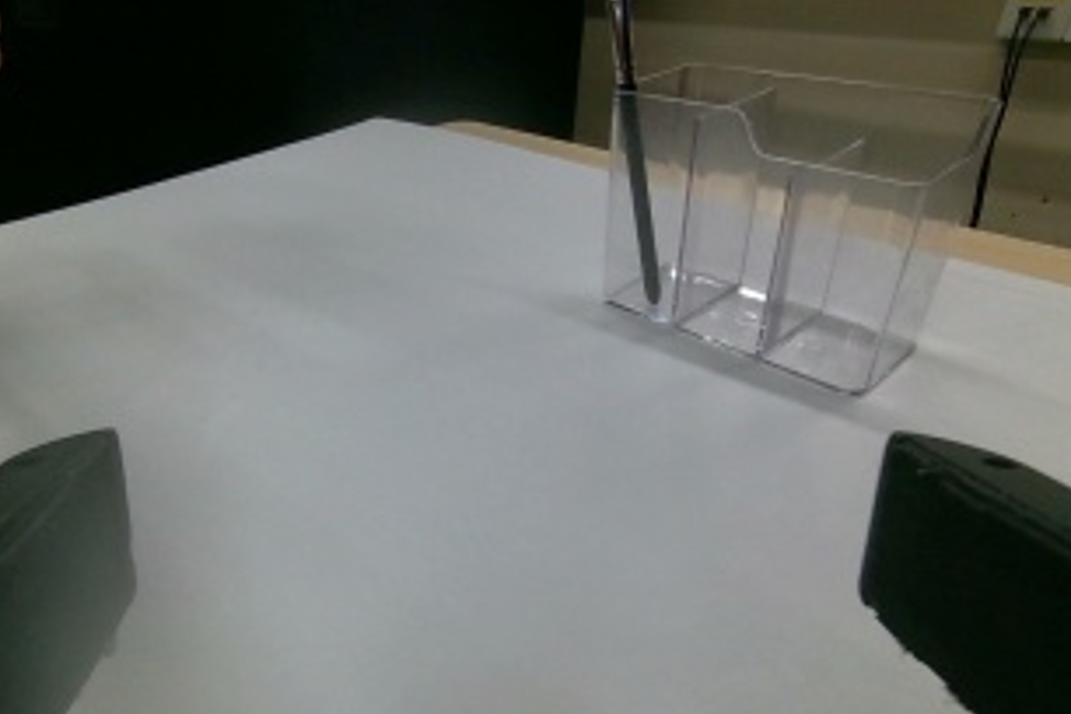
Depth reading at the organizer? about 0.279 m
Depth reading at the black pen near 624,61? about 0.313 m
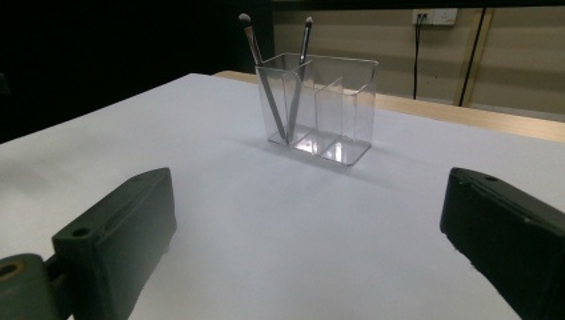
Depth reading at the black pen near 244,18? about 0.312 m
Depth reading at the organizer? about 0.297 m
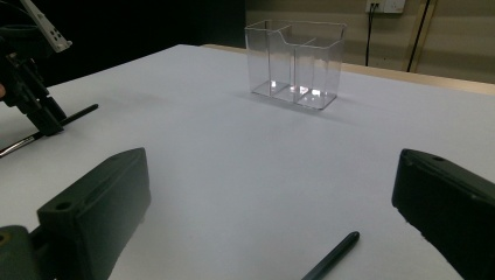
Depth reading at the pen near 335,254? about 0.176 m
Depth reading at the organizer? about 0.324 m
